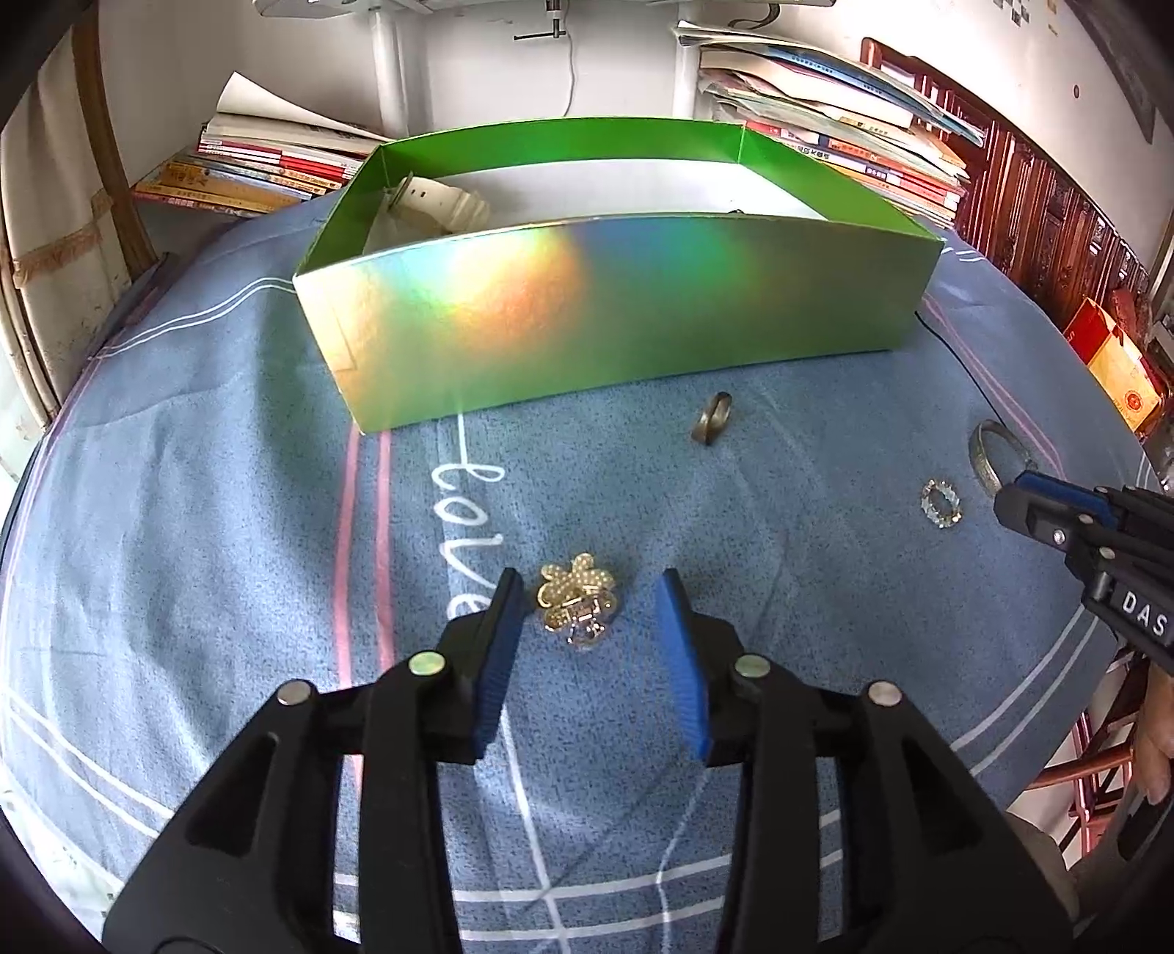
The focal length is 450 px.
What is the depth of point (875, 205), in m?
0.182
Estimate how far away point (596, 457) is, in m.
0.159
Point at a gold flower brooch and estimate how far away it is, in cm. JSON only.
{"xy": [577, 599], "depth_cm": 12.2}
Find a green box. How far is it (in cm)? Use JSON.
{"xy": [617, 323], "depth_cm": 15.1}
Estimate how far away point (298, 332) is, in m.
0.205
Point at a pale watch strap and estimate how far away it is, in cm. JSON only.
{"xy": [441, 205], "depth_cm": 19.9}
